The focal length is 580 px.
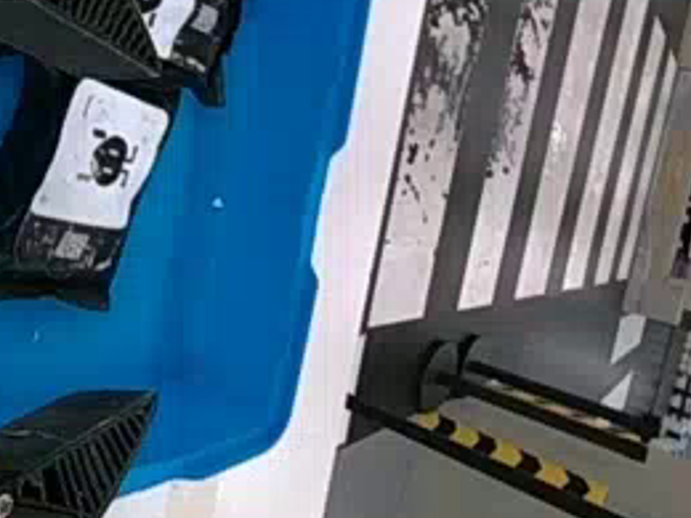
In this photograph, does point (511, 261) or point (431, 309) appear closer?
point (431, 309)

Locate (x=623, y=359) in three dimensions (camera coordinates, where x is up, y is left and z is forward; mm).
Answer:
(-1225, -3373, 6891)

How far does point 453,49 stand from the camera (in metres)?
2.058

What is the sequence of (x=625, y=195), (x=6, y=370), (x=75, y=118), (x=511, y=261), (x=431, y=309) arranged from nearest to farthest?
(x=75, y=118) → (x=6, y=370) → (x=431, y=309) → (x=511, y=261) → (x=625, y=195)

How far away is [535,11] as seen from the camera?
2.553 m

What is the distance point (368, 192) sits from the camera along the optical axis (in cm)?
52.9

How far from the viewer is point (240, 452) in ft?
1.192

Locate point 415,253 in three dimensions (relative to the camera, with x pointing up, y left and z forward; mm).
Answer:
(22, -274, 2213)

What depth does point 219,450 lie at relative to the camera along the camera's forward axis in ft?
1.154

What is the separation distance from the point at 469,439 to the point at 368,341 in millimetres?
737

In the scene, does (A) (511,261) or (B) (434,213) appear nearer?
(B) (434,213)

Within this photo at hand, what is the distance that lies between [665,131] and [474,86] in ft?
15.298

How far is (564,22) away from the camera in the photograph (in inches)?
113.35

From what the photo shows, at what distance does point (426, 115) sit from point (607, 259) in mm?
3555

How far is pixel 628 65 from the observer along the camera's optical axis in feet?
13.257

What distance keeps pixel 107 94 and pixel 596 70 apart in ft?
12.406

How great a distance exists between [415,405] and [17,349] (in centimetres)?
234.9

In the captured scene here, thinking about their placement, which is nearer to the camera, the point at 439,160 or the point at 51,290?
the point at 51,290

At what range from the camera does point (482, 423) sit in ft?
8.418

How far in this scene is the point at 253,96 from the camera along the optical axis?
0.375 m

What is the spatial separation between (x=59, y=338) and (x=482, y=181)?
2.360 meters

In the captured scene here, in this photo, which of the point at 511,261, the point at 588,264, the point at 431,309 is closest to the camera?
the point at 431,309

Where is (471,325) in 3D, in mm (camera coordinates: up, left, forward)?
(-325, -624, 2827)
